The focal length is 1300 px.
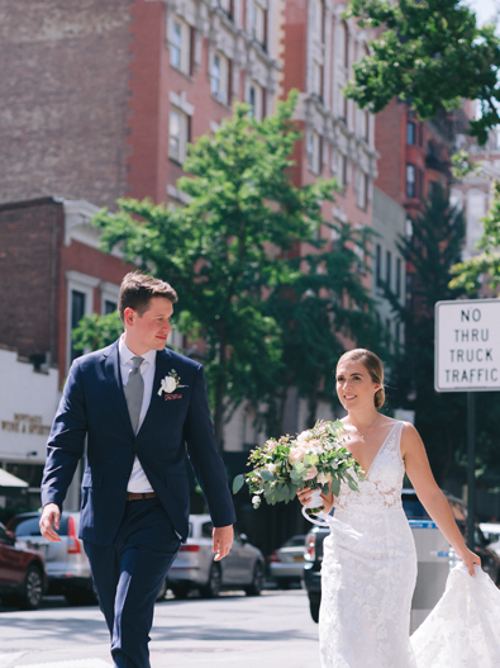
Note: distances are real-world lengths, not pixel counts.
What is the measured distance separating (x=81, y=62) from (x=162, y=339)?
3665 cm

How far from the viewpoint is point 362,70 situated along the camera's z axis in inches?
802

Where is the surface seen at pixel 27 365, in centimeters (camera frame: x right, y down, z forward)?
(-581, 83, 3412)

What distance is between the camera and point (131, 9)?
4085cm

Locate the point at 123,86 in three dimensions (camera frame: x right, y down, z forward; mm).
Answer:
(-3886, -7576, 40477)

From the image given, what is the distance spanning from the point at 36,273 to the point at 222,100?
41.4 feet

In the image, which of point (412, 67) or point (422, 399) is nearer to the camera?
point (412, 67)

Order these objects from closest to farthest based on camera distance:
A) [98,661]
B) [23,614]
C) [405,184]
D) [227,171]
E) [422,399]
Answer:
[98,661]
[23,614]
[227,171]
[422,399]
[405,184]

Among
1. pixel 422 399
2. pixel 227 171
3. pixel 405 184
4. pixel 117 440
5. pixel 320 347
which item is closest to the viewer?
pixel 117 440

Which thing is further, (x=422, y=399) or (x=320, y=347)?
(x=422, y=399)

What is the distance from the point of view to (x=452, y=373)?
12.6 meters

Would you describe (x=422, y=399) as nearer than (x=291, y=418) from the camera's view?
No

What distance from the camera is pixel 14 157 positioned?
41389 millimetres

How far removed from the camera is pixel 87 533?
18.3ft

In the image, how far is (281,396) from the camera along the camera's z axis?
39.4 metres

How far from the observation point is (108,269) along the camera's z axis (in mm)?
38104

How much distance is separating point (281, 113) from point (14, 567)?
1705 centimetres

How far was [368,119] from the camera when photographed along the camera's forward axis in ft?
214

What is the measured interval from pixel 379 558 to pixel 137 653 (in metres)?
1.23

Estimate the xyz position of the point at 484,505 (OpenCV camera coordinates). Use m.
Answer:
(14.16, 10.33, 78.40)

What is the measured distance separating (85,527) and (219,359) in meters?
27.2

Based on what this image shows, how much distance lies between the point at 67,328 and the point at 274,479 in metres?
30.5

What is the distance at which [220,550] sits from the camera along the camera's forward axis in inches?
231
